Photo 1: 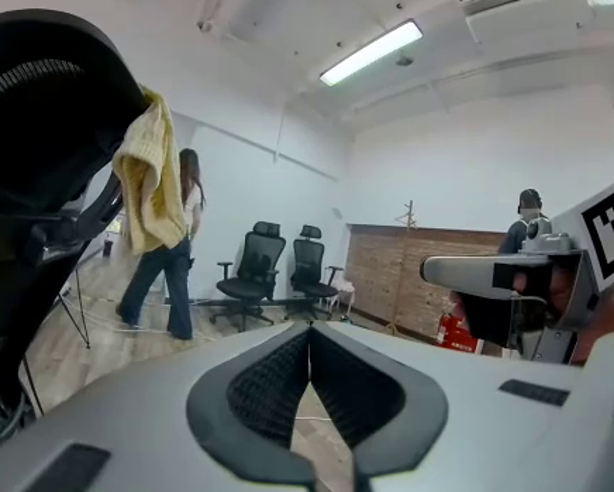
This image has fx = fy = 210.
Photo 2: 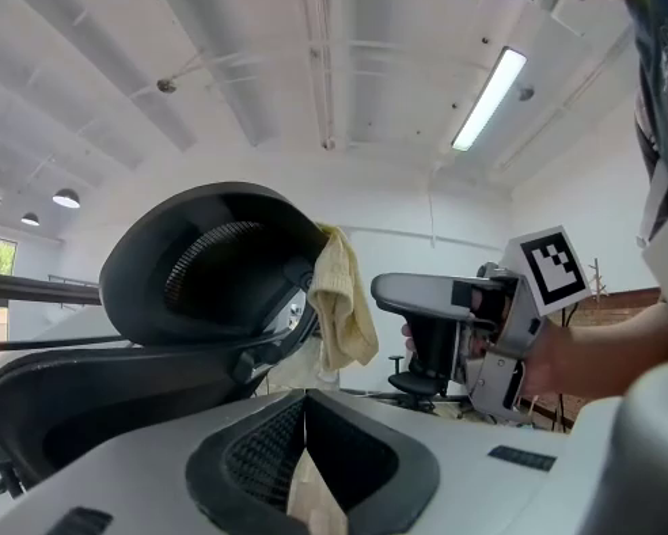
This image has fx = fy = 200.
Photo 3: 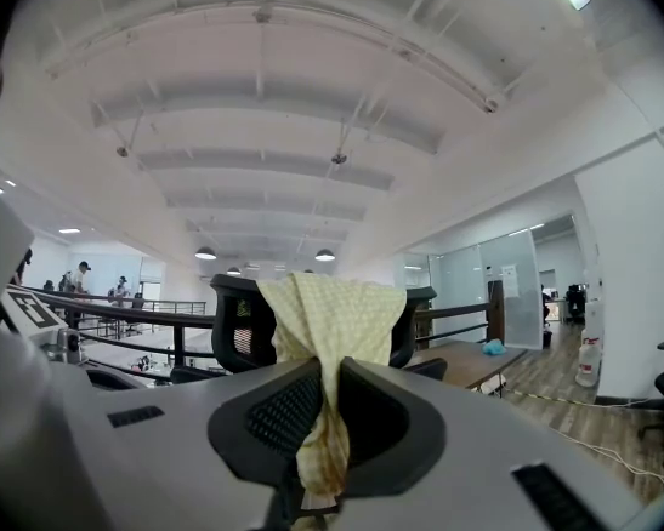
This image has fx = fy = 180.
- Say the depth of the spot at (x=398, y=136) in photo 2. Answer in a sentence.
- In camera coordinates, the spot at (x=398, y=136) in photo 2 has a depth of 2.70 m.
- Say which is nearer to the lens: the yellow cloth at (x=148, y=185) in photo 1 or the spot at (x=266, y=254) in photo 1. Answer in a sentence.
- Of the spot at (x=266, y=254) in photo 1 and the yellow cloth at (x=148, y=185) in photo 1, the one nearer the lens is the yellow cloth at (x=148, y=185) in photo 1.
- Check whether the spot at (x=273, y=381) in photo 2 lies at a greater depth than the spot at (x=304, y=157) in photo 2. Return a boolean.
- false
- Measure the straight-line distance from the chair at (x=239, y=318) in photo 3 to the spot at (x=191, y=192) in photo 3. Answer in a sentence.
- The segment joining the chair at (x=239, y=318) in photo 3 and the spot at (x=191, y=192) in photo 3 has a length of 4.97 m.
